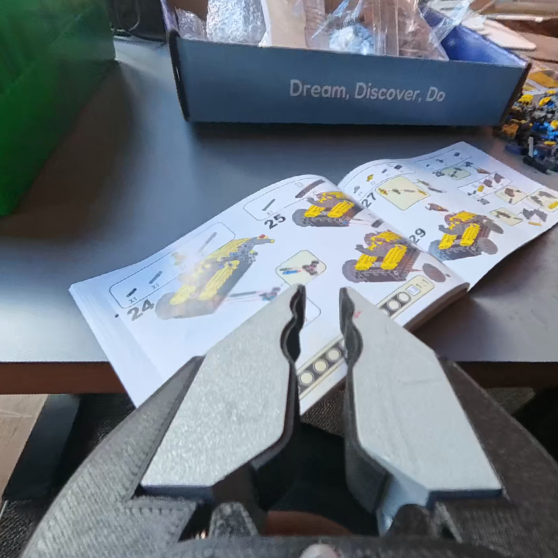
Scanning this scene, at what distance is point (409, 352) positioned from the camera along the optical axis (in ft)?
0.297

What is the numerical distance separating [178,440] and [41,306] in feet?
0.506

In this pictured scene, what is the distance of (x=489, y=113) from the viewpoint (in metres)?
0.357

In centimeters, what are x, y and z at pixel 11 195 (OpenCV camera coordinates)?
(-15.3, -4.5, 23.8)

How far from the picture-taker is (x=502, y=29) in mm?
684

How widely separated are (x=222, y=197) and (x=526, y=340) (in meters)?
0.219

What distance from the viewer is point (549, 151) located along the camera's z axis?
345 millimetres

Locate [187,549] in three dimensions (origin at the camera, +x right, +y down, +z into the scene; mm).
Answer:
(-13, 40, 49)

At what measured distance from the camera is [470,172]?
31.2 centimetres

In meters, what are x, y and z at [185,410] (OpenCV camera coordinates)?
(-0.020, 0.030, 0.080)

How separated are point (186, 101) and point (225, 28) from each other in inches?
5.96

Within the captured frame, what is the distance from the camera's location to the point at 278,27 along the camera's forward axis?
0.319m

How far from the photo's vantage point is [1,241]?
0.224 meters

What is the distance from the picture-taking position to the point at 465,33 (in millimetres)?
410

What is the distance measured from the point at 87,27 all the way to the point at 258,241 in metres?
0.276

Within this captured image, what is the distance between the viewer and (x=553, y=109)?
1.387ft
